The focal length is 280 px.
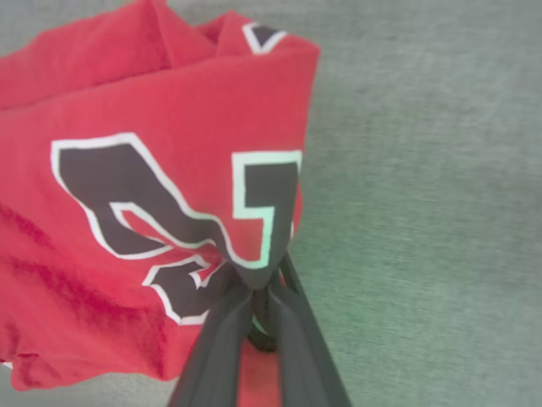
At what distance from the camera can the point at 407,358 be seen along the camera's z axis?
0.132 m

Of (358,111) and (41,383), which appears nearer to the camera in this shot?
(358,111)

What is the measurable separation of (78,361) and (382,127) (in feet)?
0.680

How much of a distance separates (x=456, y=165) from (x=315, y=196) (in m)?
0.058

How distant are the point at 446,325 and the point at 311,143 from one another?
0.328ft

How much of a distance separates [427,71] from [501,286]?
0.095 meters

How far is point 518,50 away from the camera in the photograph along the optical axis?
0.367 ft

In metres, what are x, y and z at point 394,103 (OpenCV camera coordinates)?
(0.051, -0.042, 0.120)

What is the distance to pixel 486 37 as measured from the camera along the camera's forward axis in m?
0.113

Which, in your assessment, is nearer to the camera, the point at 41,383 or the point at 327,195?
the point at 327,195

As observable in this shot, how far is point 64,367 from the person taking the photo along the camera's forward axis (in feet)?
0.531

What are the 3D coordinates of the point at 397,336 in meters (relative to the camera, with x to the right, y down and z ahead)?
(0.058, 0.061, 0.131)

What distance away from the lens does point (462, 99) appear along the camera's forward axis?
0.116m

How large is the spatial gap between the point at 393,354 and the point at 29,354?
215 millimetres

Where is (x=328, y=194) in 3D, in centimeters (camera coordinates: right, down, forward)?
(2.6, -0.4, 12.8)

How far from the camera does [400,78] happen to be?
11.9cm

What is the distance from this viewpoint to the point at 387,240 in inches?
4.98

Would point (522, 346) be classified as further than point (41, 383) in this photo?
No

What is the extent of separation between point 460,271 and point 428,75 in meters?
0.083

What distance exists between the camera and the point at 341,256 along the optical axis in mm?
130

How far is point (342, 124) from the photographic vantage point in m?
0.124
